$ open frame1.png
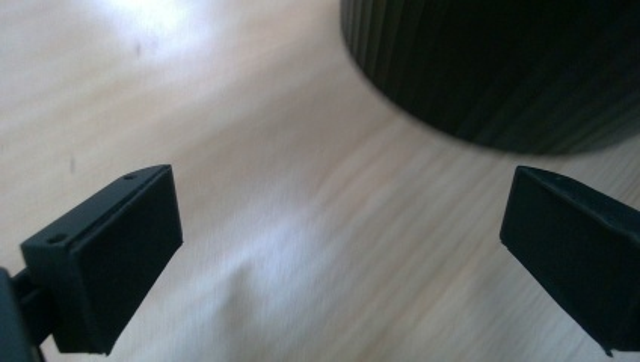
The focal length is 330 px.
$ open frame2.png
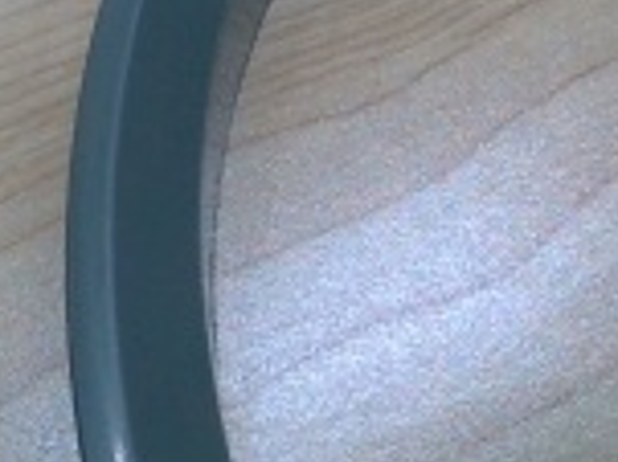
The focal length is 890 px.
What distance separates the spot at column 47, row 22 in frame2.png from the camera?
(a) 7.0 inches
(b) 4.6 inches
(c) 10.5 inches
b
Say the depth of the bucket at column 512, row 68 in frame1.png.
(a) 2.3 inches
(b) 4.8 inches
b
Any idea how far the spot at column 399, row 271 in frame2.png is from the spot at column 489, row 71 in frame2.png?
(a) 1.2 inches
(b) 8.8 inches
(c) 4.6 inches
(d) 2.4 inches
a
